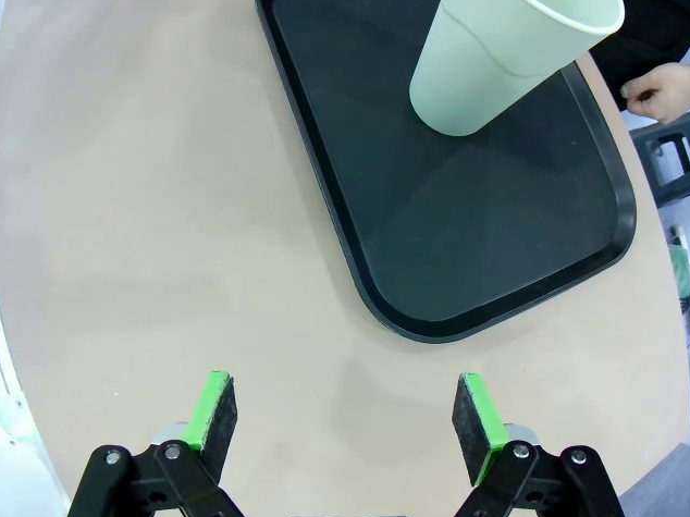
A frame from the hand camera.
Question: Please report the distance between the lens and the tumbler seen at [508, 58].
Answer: Approx. 0.165 meters.

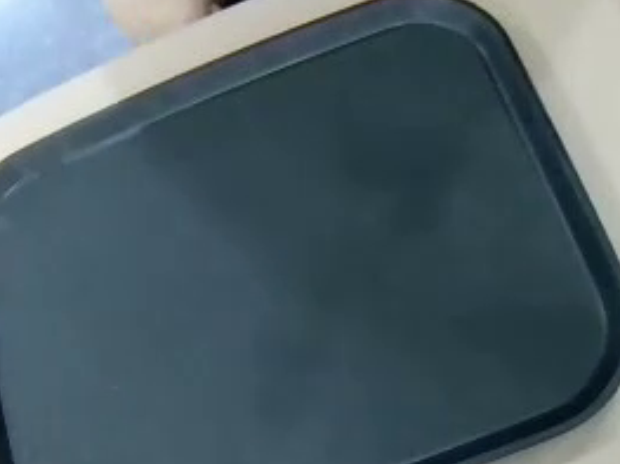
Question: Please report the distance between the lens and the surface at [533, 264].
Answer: Approx. 0.413 meters.

